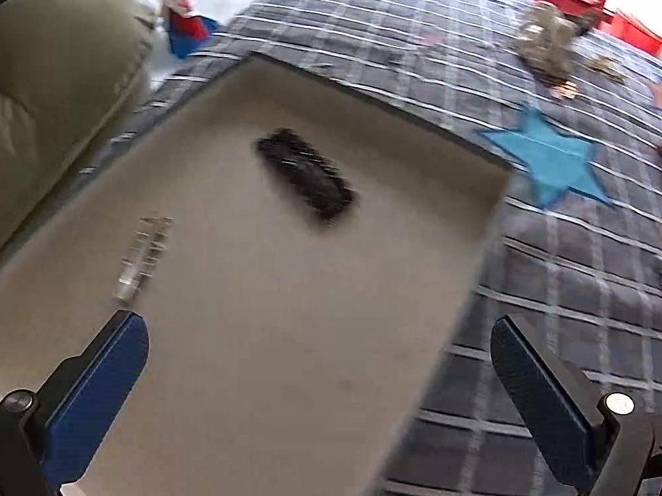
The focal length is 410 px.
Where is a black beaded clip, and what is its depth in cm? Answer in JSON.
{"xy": [307, 174], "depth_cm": 25.2}
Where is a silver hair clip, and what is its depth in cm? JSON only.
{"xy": [144, 251], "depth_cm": 21.4}
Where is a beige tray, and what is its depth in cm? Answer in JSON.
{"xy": [247, 407], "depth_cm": 17.2}
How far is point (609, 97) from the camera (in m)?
0.385
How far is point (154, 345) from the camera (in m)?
0.186
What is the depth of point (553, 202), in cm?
27.3
